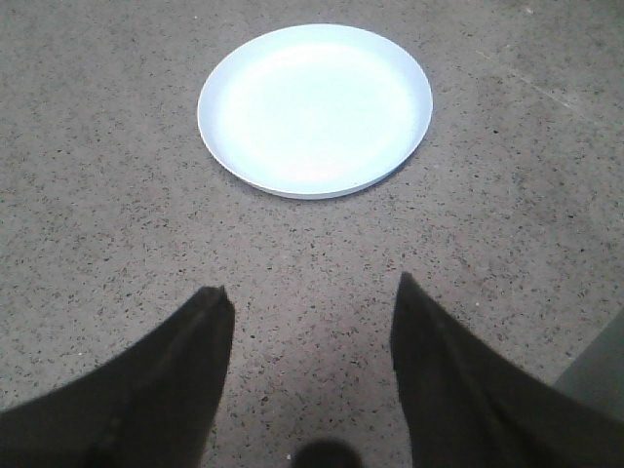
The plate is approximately 18.0 cm in width.
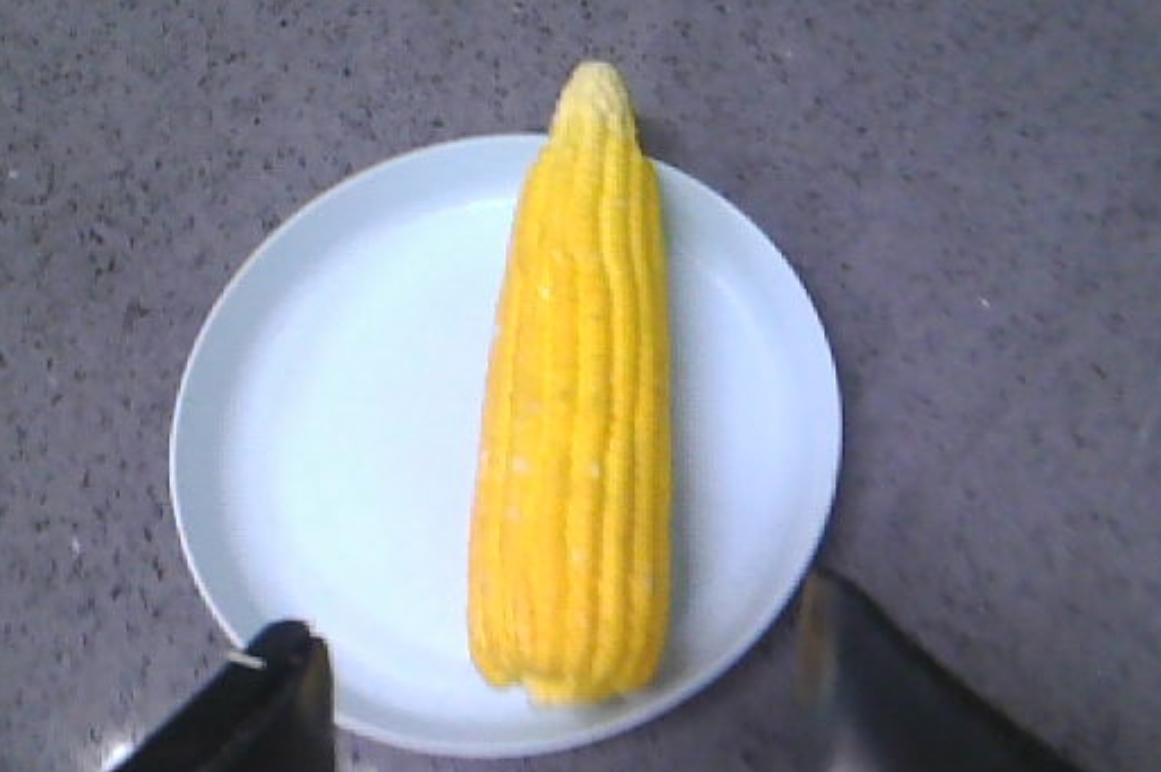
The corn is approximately 4.6 cm in width.
